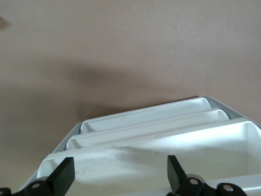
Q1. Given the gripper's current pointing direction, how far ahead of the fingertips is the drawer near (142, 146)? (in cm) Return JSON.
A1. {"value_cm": 2.2}

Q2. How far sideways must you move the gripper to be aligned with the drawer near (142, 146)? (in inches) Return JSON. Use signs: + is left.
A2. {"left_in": -0.9}

